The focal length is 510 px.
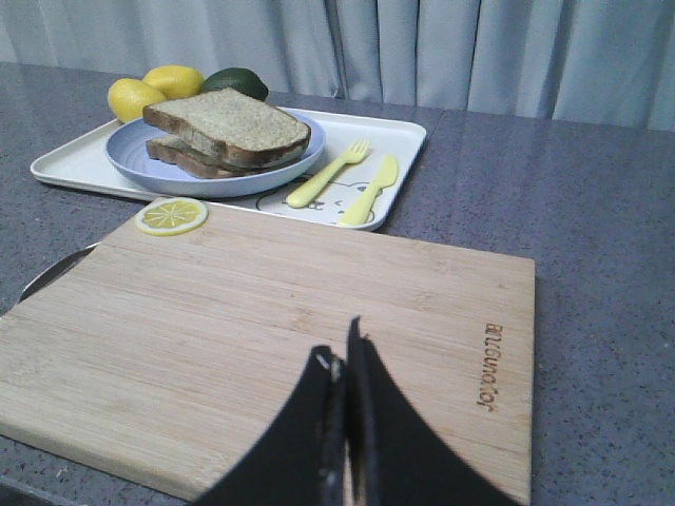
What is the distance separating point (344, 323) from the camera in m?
0.33

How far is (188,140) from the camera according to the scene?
491 millimetres

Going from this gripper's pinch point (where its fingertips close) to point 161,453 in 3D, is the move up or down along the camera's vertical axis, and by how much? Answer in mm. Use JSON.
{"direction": "down", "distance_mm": 72}

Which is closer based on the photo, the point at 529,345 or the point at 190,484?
the point at 190,484

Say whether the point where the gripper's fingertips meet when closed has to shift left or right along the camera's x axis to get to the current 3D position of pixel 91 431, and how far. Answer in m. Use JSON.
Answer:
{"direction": "left", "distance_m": 0.128}

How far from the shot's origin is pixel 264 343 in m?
0.32

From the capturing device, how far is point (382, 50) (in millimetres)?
713

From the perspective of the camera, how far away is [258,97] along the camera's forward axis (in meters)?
0.65

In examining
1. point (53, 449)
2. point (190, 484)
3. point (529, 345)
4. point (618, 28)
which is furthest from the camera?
point (618, 28)

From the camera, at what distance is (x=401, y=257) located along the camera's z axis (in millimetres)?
389

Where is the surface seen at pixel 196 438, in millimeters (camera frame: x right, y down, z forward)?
(-73, 98, 261)

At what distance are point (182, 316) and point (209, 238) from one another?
9.2 centimetres

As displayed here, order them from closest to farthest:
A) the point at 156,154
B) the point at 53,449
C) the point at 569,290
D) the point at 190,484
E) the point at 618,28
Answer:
the point at 190,484, the point at 53,449, the point at 569,290, the point at 156,154, the point at 618,28

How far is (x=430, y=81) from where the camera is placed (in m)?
0.70

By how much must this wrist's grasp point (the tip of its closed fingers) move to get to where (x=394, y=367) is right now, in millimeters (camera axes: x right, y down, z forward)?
(30, 41, 181)

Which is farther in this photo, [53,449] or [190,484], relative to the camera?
[53,449]

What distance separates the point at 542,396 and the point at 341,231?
193 millimetres

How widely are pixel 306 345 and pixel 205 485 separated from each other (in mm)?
98

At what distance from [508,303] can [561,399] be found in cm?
6.9

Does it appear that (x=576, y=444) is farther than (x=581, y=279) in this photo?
No

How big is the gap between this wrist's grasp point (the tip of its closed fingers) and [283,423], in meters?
0.04

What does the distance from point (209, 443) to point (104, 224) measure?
10.98 inches

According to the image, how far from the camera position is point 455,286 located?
359mm

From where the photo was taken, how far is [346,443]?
0.10 meters

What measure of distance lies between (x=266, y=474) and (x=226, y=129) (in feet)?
1.49

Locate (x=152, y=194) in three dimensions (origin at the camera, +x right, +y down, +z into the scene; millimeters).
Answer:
(-178, -45, 488)

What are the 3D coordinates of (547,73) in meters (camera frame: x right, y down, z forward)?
(0.258, -0.211, 0.650)
